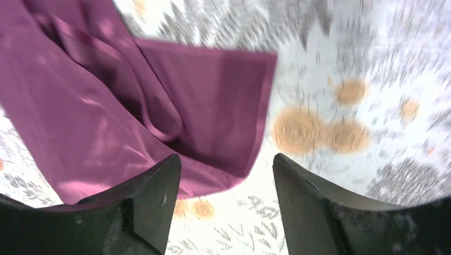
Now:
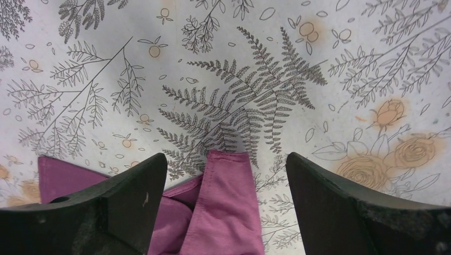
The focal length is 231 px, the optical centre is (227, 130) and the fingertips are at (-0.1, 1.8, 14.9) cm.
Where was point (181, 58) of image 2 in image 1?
out of view
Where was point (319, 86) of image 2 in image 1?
[322, 34]
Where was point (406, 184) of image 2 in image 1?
[321, 161]
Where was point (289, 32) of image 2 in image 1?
out of view
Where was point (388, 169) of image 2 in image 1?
[318, 141]
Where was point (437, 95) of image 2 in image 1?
[389, 102]
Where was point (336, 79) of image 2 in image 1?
[335, 40]
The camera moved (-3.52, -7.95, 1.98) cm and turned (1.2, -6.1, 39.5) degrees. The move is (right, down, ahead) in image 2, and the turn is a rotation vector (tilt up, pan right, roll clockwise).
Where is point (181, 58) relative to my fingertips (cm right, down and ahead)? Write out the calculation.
Match in image 1: out of view, so can't triangulate
Depth ≈ 16.6 cm
Right of the camera = (x − centre x) × depth ÷ focal length = (181 − 227) × 16.6 ÷ 231 = -3.3 cm
Down from the camera = (y − centre y) × depth ÷ focal length = (58 − 130) × 16.6 ÷ 231 = -5.2 cm
From the fingertips = (right, down, depth) − fingertips = (-3.3, -5.2, 16.6) − (-0.1, 1.8, 14.9) = (-3.2, -7.0, 1.7) cm
Between the fingers? no
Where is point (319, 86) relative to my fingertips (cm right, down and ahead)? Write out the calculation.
Match in image 1: (322, 34)
Lens distortion: small
With the camera's turn undone = (322, 34) rotated by (-1.2, 6.1, -39.5) degrees = (264, -11)
Parallax in y = -11 − 86 = -97 px
Pixels from centre = -11 − 130 = -141 px
Depth = (focal length × move down − pixels from centre × move ahead) ÷ parallax = (231 × (-7.95) − (-141) × 1.98) ÷ (-97) = (-1836.45 − (-279.18)) ÷ (-97) = -1557.27 ÷ (-97) = 16.1 cm
Right of the camera = (x − centre x) × depth ÷ focal length = (319 − 227) × 16.1 ÷ 231 = 6.4 cm
Down from the camera = (y − centre y) × depth ÷ focal length = (86 − 130) × 16.1 ÷ 231 = -3.1 cm
From the fingertips = (right, down, depth) − fingertips = (6.4, -3.1, 16.1) − (-0.1, 1.8, 14.9) = (6.5, -4.9, 1.2) cm
Between the fingers? no
